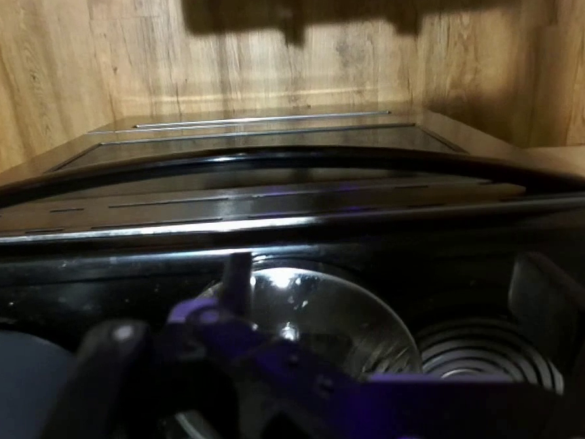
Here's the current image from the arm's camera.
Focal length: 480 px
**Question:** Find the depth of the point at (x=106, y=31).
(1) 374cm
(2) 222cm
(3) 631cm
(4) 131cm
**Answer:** (4)

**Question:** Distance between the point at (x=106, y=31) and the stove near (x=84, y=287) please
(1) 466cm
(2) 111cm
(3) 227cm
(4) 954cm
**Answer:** (2)

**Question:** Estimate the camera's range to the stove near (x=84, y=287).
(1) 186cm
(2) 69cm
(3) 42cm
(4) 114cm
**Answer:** (3)

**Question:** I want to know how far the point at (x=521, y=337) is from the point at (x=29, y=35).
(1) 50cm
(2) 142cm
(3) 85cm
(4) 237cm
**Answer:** (2)

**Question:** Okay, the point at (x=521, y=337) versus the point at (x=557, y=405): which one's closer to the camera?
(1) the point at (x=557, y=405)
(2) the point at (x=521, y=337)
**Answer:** (1)

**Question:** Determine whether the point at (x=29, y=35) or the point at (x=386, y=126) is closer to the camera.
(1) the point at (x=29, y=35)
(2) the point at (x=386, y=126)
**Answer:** (2)

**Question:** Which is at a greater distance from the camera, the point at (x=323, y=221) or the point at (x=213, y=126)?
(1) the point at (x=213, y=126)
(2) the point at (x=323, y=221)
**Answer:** (1)

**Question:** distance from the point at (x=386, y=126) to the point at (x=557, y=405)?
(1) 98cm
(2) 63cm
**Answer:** (1)

